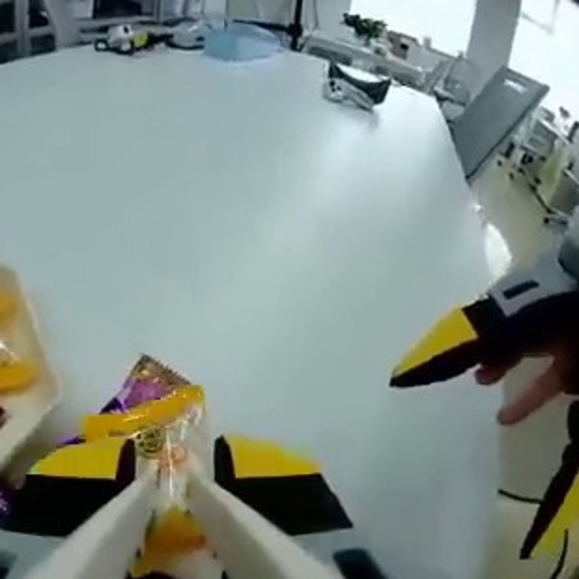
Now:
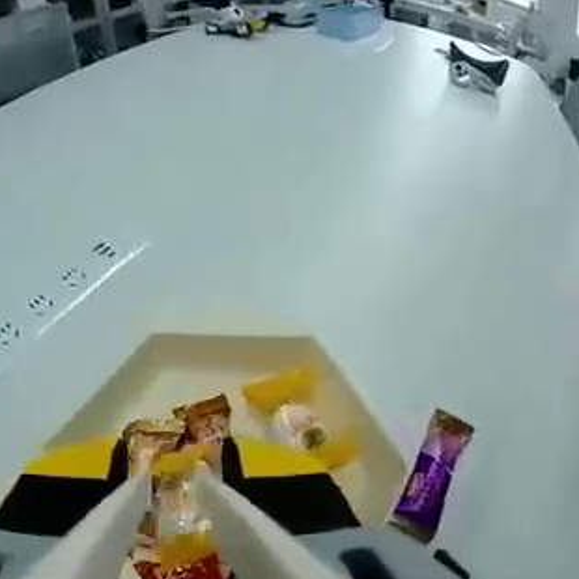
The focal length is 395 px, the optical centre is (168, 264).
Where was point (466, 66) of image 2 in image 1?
[341, 83]
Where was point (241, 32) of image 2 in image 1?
[125, 49]
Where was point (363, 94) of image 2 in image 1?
[213, 100]
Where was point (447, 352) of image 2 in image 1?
[188, 306]
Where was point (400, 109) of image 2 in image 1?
[246, 112]
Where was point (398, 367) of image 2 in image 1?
[120, 313]
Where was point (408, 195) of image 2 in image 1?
[207, 175]
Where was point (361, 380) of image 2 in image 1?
[73, 320]
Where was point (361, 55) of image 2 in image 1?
[236, 72]
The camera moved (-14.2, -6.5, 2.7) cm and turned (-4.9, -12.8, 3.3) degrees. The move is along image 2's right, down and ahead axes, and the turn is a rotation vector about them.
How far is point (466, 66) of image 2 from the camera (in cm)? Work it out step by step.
In image 1: (341, 83)
Lens distortion: too large to triangulate
Estimated depth: about 63.0 cm
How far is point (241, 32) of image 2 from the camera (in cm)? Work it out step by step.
In image 1: (125, 49)
Lens distortion: too large to triangulate
Estimated depth: about 93.9 cm
